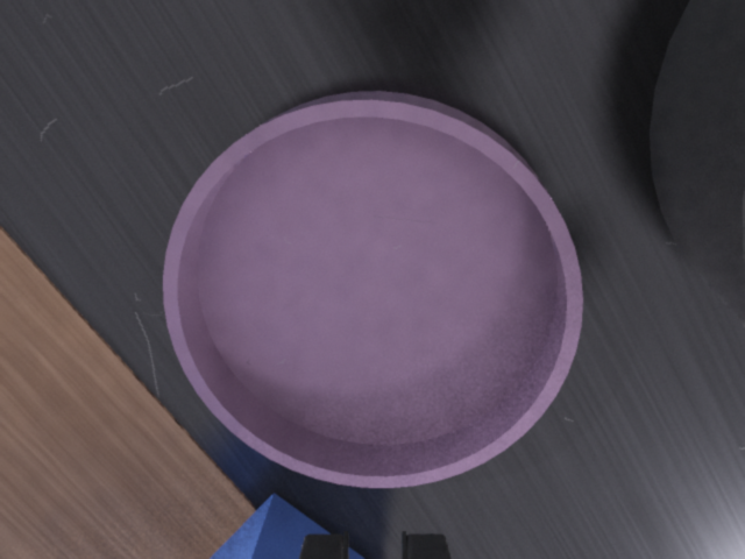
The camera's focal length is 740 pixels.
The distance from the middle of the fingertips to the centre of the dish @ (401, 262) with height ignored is 0.8 inches.
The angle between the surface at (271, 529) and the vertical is 0 degrees.
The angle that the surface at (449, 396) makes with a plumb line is 90 degrees.
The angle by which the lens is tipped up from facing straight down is 22 degrees.
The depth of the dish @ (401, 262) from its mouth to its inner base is 0.5 inches.
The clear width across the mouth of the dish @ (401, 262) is 3.0 inches.
